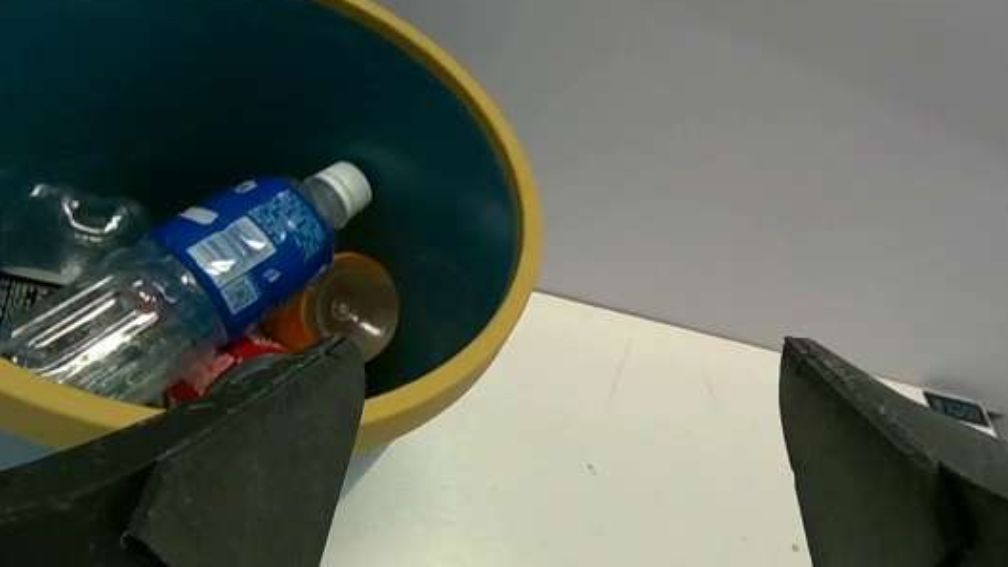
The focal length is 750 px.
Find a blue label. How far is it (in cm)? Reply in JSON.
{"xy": [254, 243], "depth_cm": 34.3}
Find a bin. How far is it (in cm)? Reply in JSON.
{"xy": [174, 69], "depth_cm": 35.8}
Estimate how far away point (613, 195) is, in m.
0.614
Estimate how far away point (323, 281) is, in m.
0.398
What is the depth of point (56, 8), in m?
0.302
